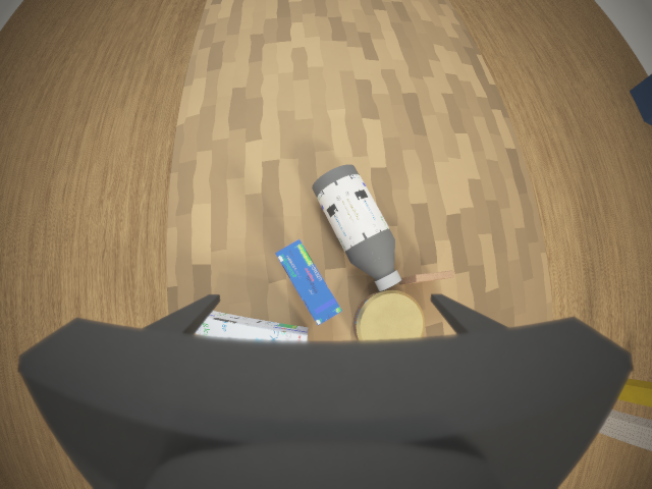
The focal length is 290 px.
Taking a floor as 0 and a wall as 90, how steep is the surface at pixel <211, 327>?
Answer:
0 deg
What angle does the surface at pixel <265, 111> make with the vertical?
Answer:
90 deg
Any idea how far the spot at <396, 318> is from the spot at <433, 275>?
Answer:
2.6 in
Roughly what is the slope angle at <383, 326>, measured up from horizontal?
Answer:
0 deg
